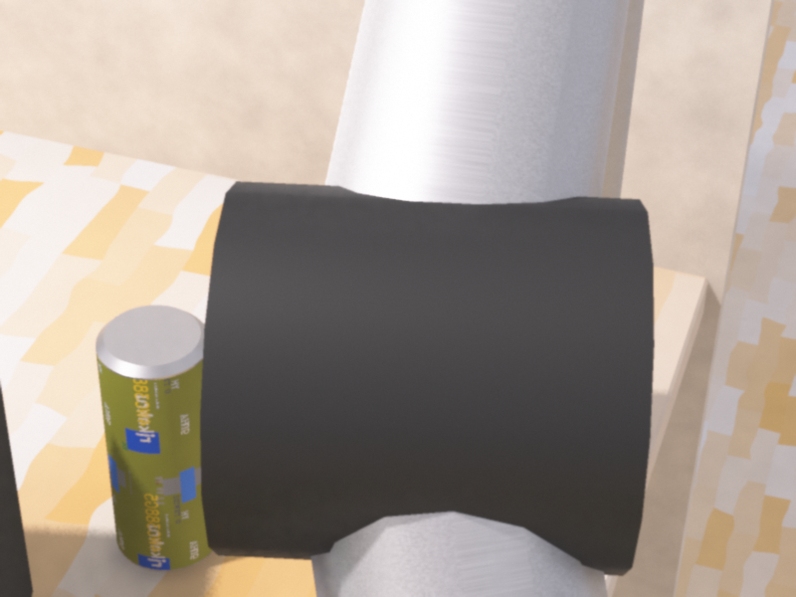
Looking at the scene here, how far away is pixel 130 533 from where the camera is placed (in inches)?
34.72

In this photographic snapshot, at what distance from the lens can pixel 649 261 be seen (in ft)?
1.169

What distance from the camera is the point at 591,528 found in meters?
0.358

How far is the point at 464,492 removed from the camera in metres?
0.354

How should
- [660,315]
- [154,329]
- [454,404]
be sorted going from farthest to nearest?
[660,315] → [154,329] → [454,404]

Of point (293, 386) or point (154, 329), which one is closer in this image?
point (293, 386)

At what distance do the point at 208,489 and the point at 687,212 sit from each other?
75.3 cm

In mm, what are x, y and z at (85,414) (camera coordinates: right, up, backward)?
(-172, -64, -988)

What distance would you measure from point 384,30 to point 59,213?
30.17 inches

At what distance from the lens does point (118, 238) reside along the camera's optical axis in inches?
44.02

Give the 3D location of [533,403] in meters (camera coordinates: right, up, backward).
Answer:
(0.026, -0.020, -0.348)

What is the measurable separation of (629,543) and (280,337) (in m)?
0.082

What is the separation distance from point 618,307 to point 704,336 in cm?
78.7

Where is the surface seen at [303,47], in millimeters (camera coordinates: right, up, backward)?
(-57, 153, -1093)

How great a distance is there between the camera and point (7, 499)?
0.823 meters

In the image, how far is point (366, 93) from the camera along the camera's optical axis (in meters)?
0.396

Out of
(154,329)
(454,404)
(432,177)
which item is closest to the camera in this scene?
(454,404)

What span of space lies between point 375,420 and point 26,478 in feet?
2.077

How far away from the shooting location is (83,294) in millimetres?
1073

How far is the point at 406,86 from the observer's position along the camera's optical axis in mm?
388

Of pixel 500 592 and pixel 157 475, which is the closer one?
pixel 500 592

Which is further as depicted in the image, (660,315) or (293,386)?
(660,315)

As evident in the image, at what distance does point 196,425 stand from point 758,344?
1463 millimetres
